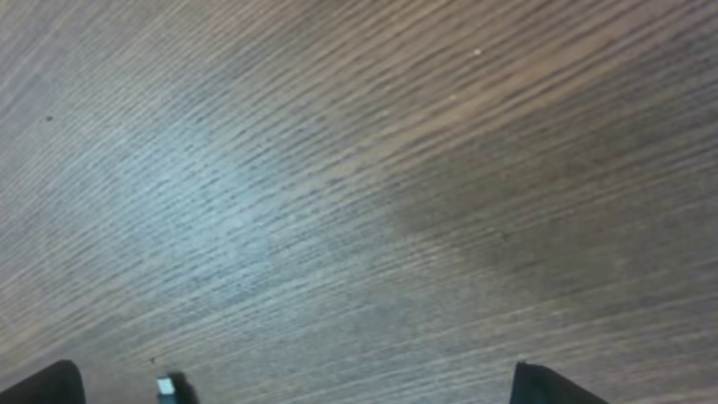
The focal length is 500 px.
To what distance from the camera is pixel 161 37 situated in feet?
0.544

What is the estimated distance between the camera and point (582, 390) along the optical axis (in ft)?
0.274

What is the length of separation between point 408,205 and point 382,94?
3.3 cm

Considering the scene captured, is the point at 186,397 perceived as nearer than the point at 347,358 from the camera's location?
No

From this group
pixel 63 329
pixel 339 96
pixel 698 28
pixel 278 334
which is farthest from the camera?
pixel 63 329

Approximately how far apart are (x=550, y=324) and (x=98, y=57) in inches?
6.95

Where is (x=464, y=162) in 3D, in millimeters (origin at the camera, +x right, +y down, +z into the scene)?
(29, -11, 143)

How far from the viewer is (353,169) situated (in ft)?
0.504

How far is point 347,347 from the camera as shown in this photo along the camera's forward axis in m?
0.167

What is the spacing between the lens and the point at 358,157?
0.501 feet

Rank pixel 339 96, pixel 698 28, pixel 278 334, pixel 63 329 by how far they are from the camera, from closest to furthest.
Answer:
pixel 698 28 < pixel 339 96 < pixel 278 334 < pixel 63 329

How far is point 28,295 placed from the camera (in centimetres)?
21.4

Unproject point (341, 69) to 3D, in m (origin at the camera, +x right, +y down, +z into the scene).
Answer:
(-0.006, -0.039, 0.149)

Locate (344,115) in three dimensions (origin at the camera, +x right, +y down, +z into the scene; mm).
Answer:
(-5, -26, 152)

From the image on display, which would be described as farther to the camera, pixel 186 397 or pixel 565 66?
pixel 186 397

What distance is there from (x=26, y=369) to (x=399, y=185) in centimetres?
20.8

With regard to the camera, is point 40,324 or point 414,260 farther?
point 40,324

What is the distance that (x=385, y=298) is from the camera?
6.25 inches

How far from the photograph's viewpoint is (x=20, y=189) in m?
0.202

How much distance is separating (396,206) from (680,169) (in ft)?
0.232

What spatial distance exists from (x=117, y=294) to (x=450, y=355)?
13.4 centimetres

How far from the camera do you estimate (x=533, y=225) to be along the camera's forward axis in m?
0.141

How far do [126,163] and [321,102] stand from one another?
0.083m
